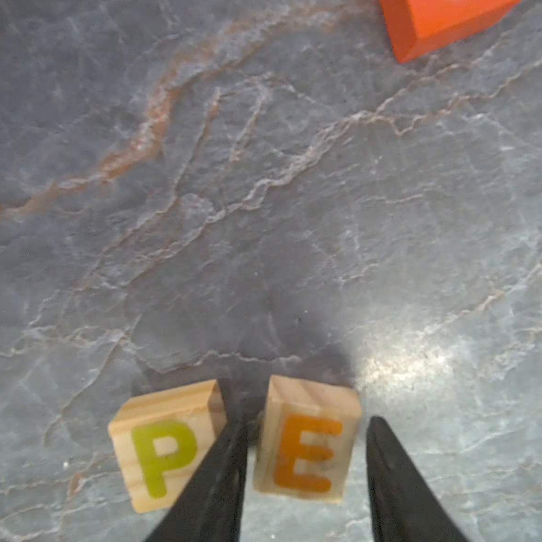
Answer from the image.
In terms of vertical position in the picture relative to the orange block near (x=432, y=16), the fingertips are further down.
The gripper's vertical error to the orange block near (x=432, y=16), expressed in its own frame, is 10.4 cm up.
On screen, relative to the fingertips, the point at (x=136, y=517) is lower.
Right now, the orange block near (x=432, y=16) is 11.4 cm from the gripper tips.
